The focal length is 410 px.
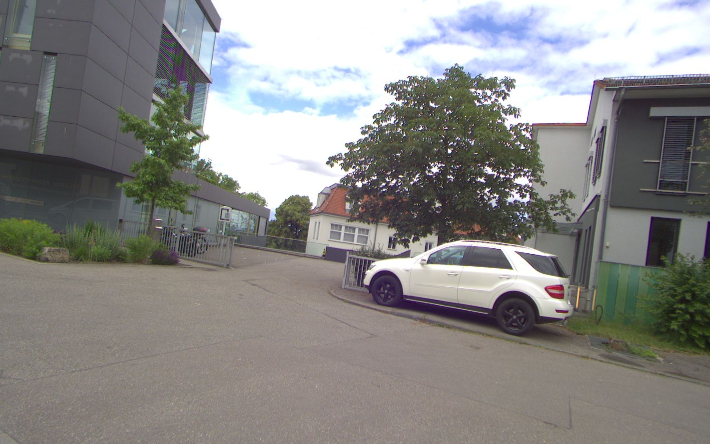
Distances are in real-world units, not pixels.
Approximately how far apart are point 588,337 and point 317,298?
20.3 feet

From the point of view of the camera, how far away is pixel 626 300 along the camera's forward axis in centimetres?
1202

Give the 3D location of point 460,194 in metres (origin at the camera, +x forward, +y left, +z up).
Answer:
(14.13, -3.58, 0.90)

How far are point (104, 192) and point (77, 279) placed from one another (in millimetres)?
10352

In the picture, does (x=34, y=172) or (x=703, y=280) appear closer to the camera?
(x=703, y=280)

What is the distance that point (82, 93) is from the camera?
1312 cm

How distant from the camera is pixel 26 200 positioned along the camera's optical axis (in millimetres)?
16334

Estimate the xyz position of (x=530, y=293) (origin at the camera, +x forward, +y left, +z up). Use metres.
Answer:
(8.32, -3.50, -1.38)

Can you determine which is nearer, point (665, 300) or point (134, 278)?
point (134, 278)

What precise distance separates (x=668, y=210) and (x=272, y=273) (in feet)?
45.2

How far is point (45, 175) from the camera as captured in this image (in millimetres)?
16345

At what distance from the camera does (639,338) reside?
977 cm

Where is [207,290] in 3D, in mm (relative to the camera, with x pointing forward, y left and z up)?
(8809, 3198, -1429)

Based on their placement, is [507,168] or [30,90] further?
[30,90]

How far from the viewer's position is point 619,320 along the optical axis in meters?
11.7

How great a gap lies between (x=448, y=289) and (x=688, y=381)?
422cm

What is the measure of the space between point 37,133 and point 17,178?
4504 millimetres

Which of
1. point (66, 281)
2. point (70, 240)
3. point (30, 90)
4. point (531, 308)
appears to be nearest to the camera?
point (66, 281)

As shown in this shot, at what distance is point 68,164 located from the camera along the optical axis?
15018 mm

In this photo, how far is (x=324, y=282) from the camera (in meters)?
14.2

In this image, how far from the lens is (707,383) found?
685cm

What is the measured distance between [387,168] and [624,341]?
22.4 ft

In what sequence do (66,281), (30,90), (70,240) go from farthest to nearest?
(30,90), (70,240), (66,281)
